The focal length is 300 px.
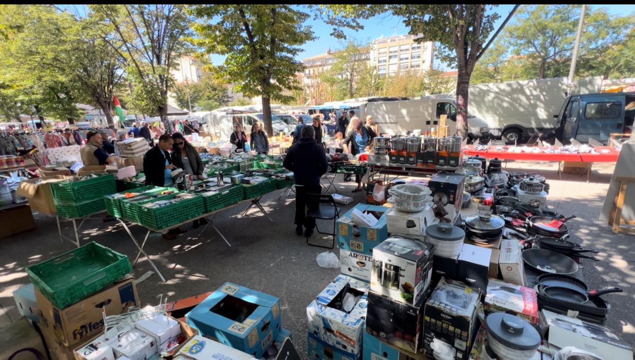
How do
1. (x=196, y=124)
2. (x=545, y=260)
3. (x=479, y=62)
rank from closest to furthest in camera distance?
1. (x=545, y=260)
2. (x=196, y=124)
3. (x=479, y=62)

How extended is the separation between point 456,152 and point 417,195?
3.18 m

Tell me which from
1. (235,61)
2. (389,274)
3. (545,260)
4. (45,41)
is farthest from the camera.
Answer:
(45,41)

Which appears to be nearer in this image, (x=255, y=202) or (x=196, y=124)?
(x=255, y=202)

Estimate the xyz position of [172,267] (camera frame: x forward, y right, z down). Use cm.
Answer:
(419, -205, 123)

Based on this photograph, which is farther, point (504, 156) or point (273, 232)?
point (504, 156)

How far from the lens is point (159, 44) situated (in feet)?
45.9

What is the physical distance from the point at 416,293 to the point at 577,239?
4245mm

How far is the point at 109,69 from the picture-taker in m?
18.3

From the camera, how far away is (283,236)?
501cm

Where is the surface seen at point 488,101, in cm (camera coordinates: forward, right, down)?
(1342, 775, -353)

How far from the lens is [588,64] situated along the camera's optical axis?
2291 centimetres

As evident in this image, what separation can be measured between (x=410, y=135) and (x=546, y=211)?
3.03 m

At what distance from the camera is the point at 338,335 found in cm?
225

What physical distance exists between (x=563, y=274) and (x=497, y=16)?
957 centimetres

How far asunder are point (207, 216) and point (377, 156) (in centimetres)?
362

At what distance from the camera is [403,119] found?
44.6 ft

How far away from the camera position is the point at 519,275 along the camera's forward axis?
2.30 metres

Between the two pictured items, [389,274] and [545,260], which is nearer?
[389,274]

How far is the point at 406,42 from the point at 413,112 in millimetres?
75941

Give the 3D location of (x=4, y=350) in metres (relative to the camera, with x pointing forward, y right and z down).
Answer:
(2.24, -2.37, 1.29)

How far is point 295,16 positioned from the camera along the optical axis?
32.1 ft

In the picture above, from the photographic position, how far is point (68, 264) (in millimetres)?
2885
